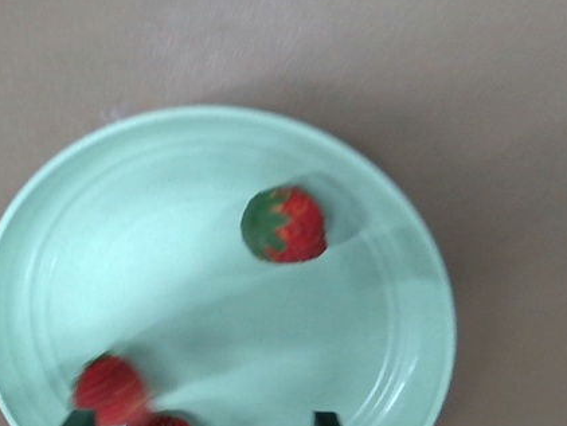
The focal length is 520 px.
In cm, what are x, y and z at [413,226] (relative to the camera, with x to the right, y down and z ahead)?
(4.9, 0.5, 20.3)

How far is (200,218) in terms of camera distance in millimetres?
221

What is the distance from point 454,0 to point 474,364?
15.6cm

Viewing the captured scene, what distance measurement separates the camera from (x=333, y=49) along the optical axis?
211mm

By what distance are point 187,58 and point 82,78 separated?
0.04 metres

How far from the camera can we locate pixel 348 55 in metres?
0.21

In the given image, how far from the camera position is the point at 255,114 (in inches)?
7.48

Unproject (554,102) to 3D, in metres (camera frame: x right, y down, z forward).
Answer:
(0.107, -0.043, 0.218)

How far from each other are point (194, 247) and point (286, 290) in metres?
0.04

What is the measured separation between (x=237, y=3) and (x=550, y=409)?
228 mm

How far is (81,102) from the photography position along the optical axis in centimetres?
21.2

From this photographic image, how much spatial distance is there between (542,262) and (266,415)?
14.0 centimetres

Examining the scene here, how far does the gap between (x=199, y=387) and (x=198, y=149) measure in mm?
112

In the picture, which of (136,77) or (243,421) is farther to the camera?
(243,421)

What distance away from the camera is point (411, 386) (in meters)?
0.23

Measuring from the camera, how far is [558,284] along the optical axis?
235mm

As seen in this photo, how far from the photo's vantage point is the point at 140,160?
207 millimetres

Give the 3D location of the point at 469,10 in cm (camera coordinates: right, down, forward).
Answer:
(7.1, -7.7, 20.9)

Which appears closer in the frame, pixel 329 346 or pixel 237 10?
pixel 237 10

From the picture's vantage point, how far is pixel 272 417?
0.796 ft

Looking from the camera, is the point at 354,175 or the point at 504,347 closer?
the point at 354,175
